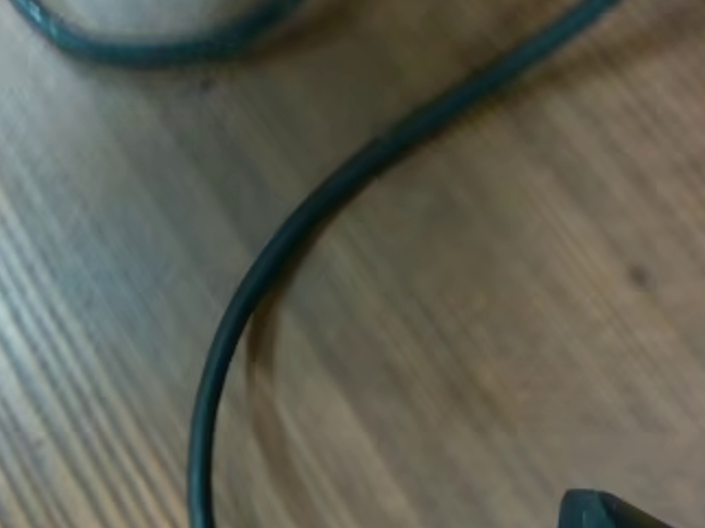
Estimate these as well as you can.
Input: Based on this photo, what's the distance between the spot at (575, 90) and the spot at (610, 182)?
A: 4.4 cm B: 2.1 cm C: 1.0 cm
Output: B
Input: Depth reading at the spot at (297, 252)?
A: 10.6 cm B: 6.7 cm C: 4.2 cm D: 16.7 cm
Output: D
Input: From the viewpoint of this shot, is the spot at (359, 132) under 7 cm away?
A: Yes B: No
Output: B
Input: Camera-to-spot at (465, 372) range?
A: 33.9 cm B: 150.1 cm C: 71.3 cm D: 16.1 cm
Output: D
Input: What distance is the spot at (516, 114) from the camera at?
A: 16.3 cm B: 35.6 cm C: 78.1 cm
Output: A
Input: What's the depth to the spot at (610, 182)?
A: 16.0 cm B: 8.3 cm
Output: A
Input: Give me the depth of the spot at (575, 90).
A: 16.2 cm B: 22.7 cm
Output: A
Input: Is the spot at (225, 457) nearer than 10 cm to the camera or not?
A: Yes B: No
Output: B
